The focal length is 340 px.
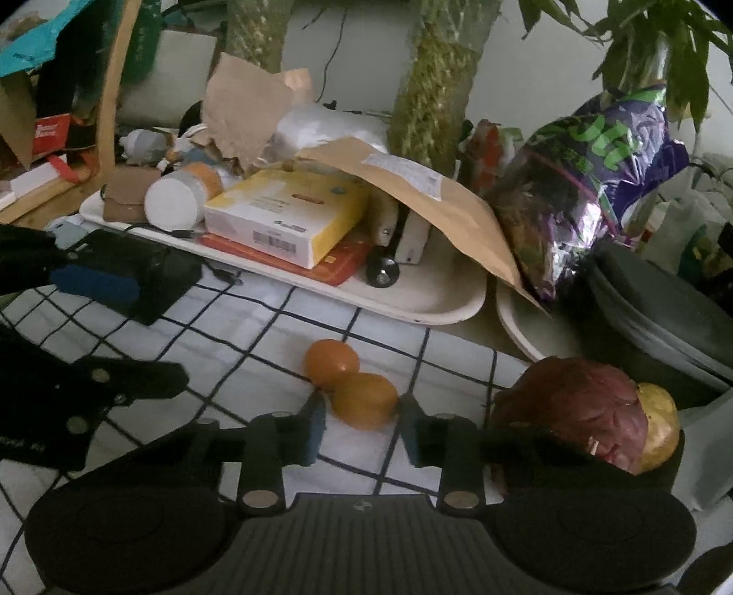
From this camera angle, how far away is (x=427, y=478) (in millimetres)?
145

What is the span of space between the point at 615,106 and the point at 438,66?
0.162 metres

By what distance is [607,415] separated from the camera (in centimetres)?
10.0

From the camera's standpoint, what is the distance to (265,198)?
261 mm

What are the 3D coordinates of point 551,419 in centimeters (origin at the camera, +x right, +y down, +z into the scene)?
(7.1, 3.8, 11.1)

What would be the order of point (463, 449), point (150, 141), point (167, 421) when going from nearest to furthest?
point (463, 449), point (167, 421), point (150, 141)

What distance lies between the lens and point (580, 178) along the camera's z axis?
194 millimetres

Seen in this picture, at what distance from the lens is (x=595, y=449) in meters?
0.095

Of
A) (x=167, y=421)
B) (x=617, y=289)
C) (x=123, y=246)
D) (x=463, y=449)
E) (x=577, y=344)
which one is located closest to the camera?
(x=463, y=449)

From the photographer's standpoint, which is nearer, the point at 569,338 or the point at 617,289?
the point at 617,289

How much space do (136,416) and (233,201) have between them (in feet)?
0.609

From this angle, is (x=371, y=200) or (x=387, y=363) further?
(x=371, y=200)

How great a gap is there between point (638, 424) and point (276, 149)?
0.347m

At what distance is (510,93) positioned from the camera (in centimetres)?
61.0

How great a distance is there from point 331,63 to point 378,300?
804 mm

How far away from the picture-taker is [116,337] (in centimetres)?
17.6

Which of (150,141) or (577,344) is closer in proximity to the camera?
(577,344)

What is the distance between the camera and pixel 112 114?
49.3 cm

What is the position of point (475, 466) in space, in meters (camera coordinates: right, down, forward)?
(0.026, 0.033, 0.070)

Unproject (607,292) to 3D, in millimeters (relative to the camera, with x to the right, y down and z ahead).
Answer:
(160, -17, 183)

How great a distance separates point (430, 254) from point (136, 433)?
0.246 metres

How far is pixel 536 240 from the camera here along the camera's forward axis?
22.3cm

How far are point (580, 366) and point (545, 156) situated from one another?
0.591 ft
